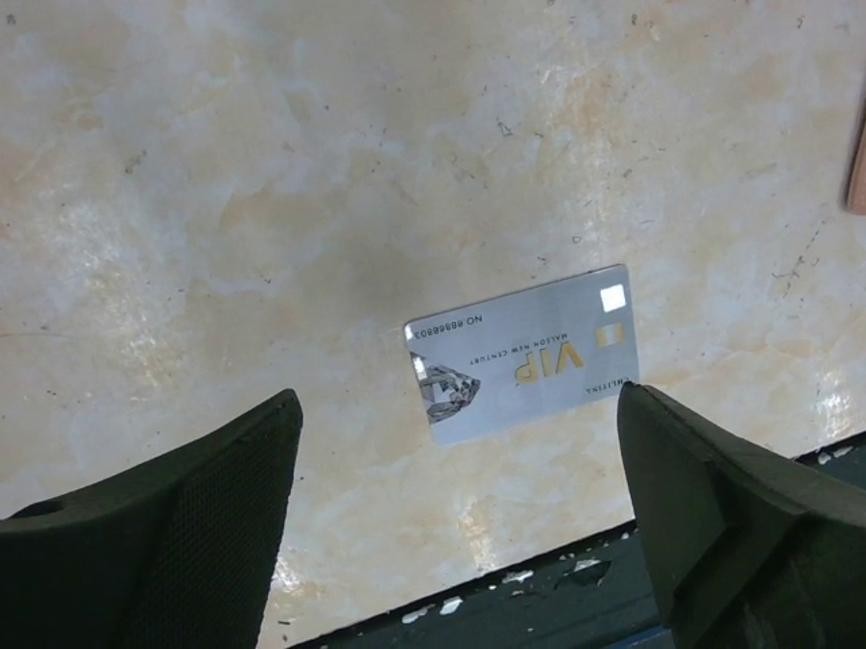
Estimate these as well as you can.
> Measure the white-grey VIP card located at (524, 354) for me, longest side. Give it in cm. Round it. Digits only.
8
